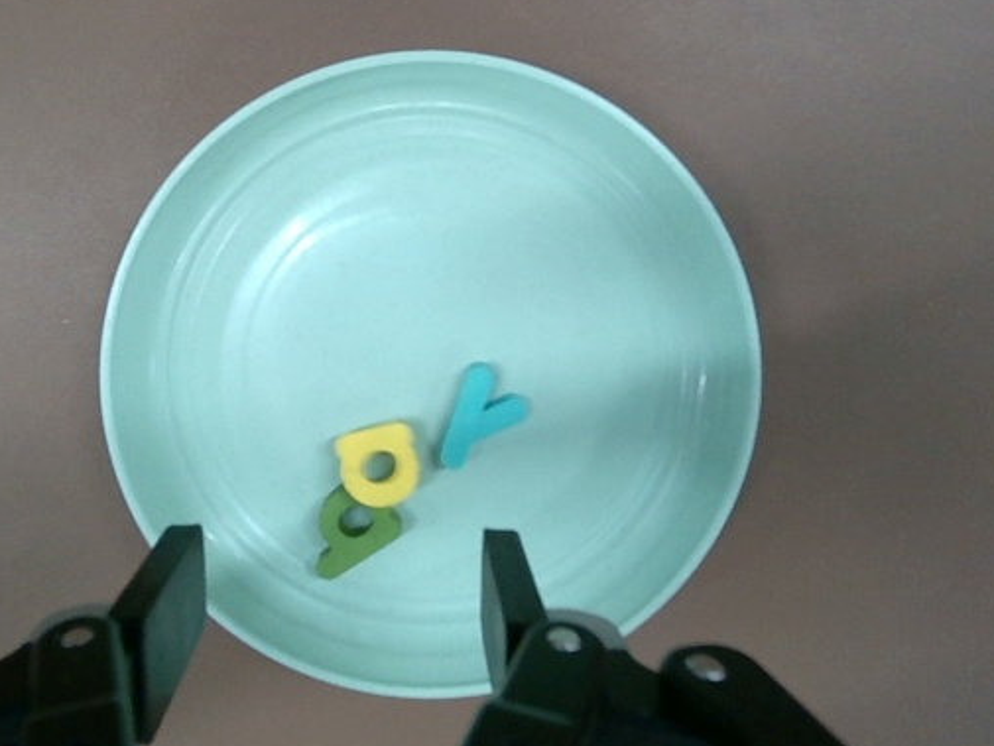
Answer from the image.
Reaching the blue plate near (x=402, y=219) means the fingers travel 0.014 meters right, 0.073 meters up and 0.087 meters forward.
